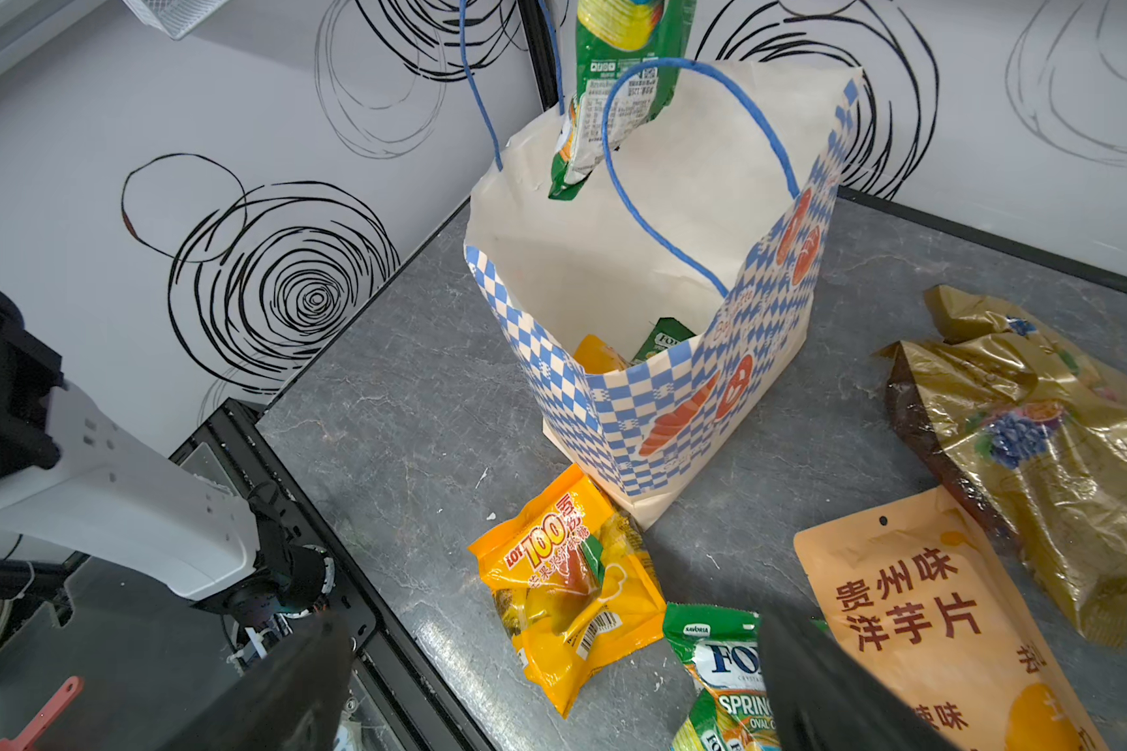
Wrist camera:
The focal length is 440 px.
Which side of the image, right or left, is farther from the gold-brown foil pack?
Left

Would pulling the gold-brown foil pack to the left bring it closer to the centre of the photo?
Yes

